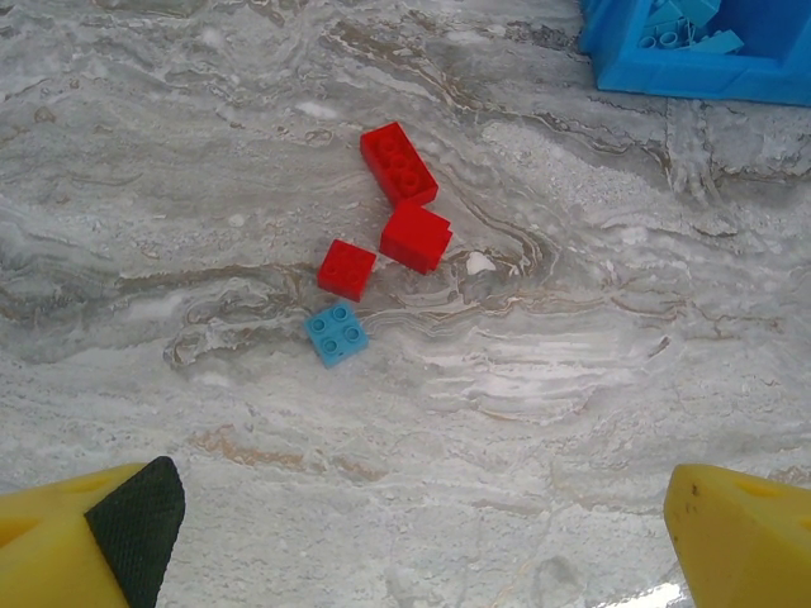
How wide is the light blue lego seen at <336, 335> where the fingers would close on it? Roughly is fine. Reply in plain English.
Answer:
Somewhere near 3 cm.
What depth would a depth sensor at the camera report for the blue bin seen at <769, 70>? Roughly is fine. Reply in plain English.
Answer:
It's about 40 cm away.
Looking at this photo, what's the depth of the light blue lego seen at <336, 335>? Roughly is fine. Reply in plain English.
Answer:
Maybe 32 cm.
